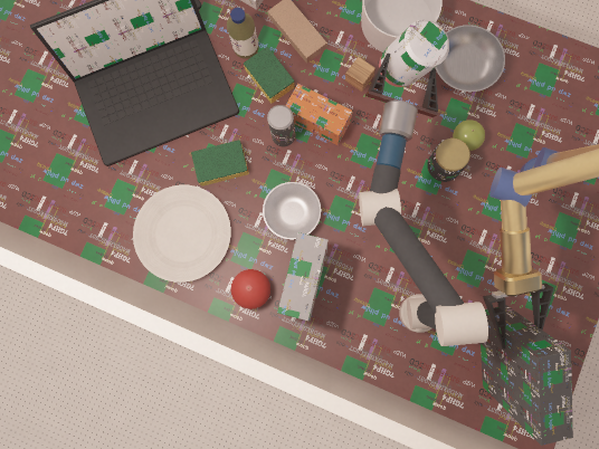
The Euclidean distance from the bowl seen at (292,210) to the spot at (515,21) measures 0.67 m.
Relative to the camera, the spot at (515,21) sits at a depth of 1.45 m.
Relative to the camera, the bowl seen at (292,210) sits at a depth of 1.39 m.
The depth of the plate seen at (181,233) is 1.39 m.
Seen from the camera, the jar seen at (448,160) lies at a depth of 1.30 m.
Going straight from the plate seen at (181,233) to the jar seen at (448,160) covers 0.59 m.
